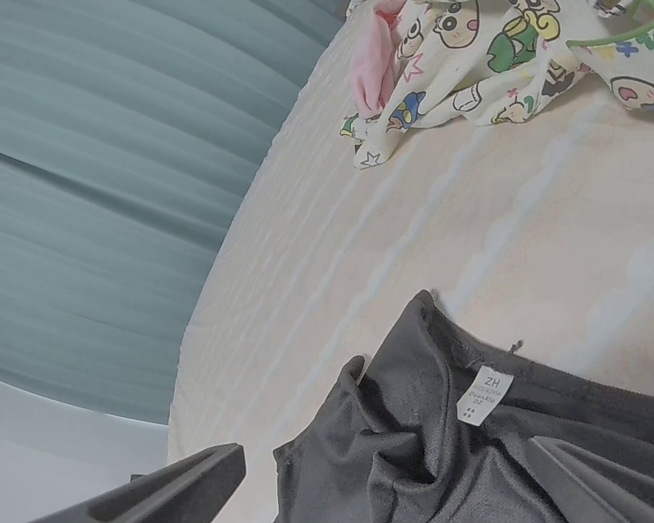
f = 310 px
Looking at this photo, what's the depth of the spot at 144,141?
Approximately 130.1cm.
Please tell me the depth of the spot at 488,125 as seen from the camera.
The spot at 488,125 sits about 20.3cm away.
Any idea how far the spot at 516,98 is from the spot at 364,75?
approx 14.6cm
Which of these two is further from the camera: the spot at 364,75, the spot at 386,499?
The spot at 364,75 is further.
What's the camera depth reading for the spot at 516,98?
The camera is 16.7cm from the spot at 516,98.
